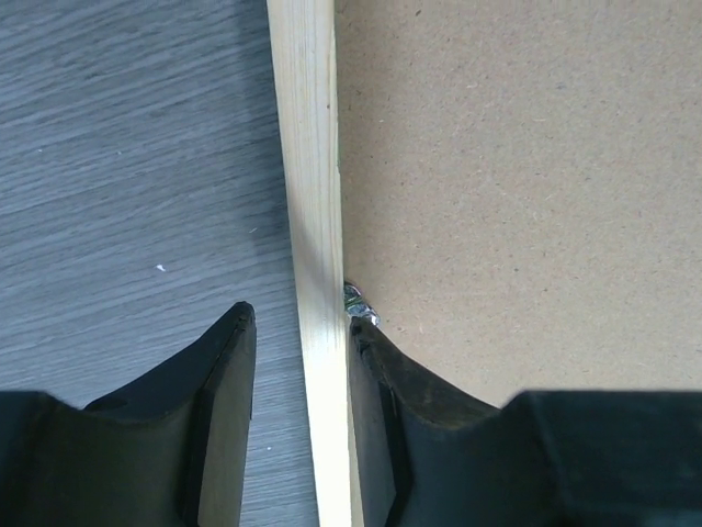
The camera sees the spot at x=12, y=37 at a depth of 0.118 m.
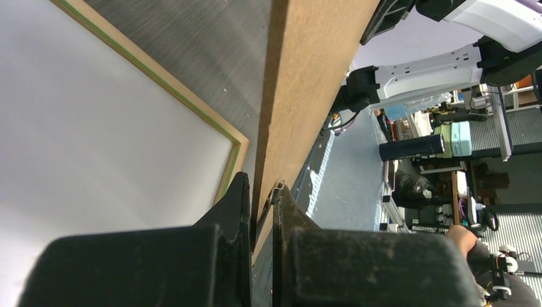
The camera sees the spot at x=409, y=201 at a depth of 3.018 m.
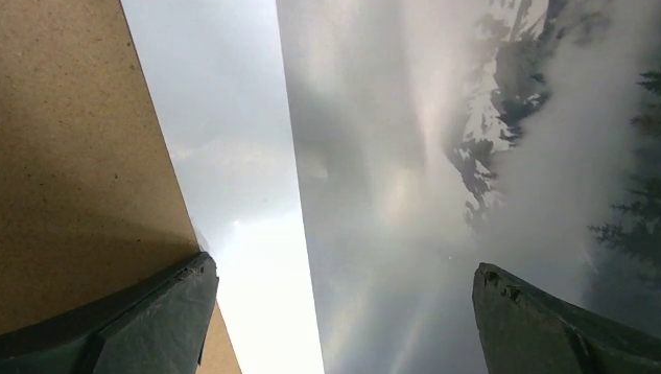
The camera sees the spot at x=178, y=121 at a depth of 0.119 m.
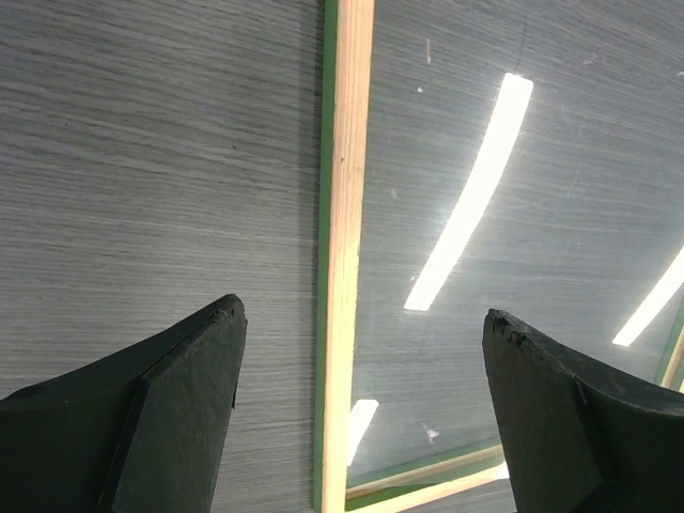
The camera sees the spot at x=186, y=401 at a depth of 0.103 m.
